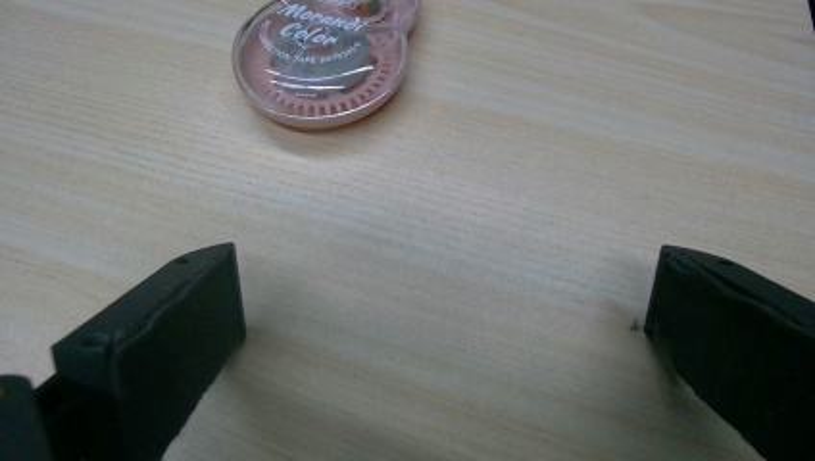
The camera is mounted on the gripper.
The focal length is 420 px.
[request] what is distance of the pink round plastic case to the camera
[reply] Along the camera's viewing axis, the pink round plastic case is 12.0 centimetres out.
